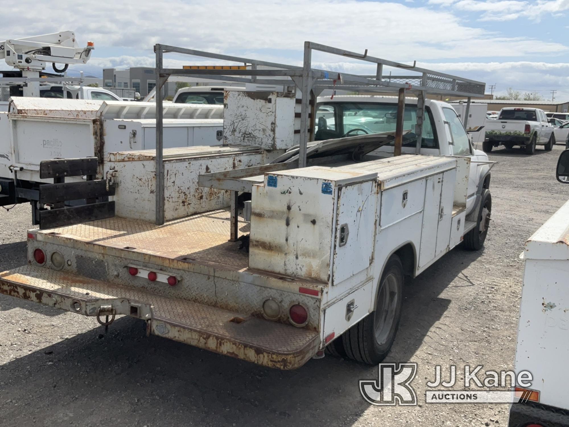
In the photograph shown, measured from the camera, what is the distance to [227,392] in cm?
383

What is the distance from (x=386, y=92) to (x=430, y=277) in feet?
7.24

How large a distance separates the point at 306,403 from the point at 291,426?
312mm

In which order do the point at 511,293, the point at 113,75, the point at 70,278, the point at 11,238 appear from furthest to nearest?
the point at 113,75 → the point at 11,238 → the point at 511,293 → the point at 70,278

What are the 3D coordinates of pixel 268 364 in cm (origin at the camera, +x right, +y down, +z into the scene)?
(-8, 81, 302)

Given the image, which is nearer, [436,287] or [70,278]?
[70,278]

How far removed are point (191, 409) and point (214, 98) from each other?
7821 millimetres

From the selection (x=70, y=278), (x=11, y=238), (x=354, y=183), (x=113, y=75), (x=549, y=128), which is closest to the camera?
(x=354, y=183)

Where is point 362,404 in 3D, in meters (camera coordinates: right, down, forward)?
(0.51, 1.27, 3.75)

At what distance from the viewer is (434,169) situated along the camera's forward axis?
475cm

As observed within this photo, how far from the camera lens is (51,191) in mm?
4188

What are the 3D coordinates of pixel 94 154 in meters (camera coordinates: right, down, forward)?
(-2.12, -0.66, 6.29)

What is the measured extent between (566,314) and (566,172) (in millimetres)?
1965

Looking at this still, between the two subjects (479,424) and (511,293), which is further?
(511,293)

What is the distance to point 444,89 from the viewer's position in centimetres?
624

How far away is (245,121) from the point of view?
5977mm

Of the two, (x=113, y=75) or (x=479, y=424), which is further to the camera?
(x=113, y=75)

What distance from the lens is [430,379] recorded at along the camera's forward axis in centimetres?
414

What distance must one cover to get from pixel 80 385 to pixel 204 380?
0.84 m

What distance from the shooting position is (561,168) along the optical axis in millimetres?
3934

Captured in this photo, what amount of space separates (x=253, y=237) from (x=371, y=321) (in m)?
1.12

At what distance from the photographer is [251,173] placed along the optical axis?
4.82 metres

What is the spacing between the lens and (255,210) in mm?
3414
